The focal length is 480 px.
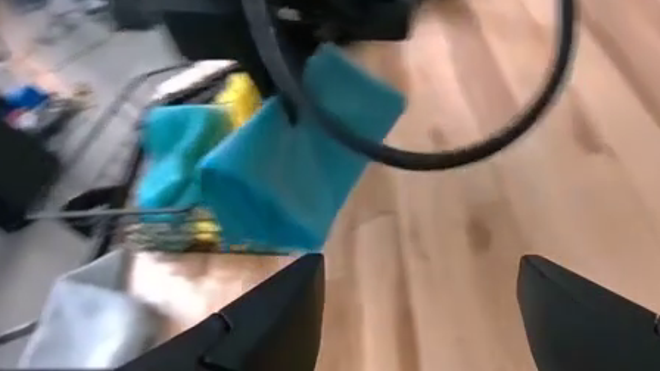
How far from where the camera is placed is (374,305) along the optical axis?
38.5 cm

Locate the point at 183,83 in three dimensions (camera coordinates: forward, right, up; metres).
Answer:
(0.860, -0.249, 0.176)

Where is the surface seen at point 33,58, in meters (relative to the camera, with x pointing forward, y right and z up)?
(4.562, -2.609, 1.127)

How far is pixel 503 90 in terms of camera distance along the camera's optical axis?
1.520 feet

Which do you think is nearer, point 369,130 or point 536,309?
point 536,309

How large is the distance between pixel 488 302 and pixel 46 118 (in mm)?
4568

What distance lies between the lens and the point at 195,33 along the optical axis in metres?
0.261

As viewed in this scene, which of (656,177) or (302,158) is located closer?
(302,158)

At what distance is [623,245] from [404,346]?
171 mm

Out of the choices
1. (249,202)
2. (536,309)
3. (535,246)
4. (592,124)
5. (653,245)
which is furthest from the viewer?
(592,124)

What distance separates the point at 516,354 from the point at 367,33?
22.3 centimetres

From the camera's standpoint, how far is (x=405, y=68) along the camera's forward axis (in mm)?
582

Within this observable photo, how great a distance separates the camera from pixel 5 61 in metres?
4.389

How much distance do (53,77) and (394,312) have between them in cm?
504.6

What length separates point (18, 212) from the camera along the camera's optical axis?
10.978ft

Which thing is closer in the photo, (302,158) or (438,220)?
(302,158)

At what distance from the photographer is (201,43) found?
0.265 metres

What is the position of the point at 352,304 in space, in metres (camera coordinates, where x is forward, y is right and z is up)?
(0.398, 0.020, -0.099)

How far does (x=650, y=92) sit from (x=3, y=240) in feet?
12.395

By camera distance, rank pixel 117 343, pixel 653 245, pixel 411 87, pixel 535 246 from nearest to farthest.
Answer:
1. pixel 653 245
2. pixel 535 246
3. pixel 117 343
4. pixel 411 87

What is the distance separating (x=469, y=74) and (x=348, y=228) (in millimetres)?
217

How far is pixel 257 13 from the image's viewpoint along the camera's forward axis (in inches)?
9.54

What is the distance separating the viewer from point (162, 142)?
1.941 ft
